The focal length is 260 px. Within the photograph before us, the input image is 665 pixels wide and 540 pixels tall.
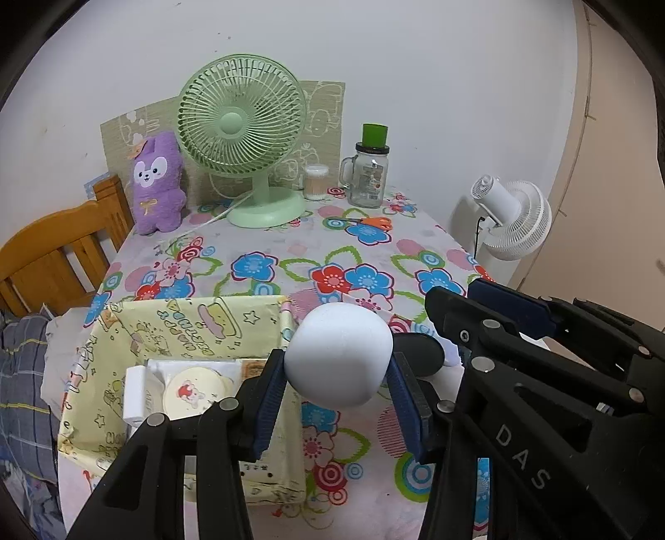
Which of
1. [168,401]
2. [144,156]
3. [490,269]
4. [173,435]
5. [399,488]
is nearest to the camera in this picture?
[173,435]

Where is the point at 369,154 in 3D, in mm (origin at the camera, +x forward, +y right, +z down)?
(466, 71, -278)

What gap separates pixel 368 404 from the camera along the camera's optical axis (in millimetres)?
236

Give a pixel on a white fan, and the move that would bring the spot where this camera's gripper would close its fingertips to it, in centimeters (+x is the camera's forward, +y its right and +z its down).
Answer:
(513, 218), offset (49.4, 55.0, -25.6)

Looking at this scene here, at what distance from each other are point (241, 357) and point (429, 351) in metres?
0.199

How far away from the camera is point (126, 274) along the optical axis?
13.90 inches

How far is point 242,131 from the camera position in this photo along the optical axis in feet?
0.989

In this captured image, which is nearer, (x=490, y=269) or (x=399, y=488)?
(x=399, y=488)

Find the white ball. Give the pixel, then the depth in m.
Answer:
(339,353), 0.107 m

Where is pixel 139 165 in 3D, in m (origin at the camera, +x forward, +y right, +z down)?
(0.375, -0.417, -0.265)

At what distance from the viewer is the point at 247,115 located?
0.287 metres

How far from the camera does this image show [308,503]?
0.530 ft

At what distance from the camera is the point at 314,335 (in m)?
0.113

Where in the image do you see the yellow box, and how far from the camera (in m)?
[183,324], 0.204 m

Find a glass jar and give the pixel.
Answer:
[368,175]

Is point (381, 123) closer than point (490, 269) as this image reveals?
Yes

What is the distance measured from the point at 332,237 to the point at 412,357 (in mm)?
269

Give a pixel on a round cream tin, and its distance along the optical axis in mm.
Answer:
[195,393], 210 mm

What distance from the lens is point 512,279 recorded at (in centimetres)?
118.5

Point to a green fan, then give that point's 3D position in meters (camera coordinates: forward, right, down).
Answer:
(243, 137), at (0.310, -0.134, -0.225)

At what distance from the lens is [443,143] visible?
24.38 inches

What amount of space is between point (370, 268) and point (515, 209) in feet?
1.919

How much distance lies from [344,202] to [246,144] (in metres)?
0.287
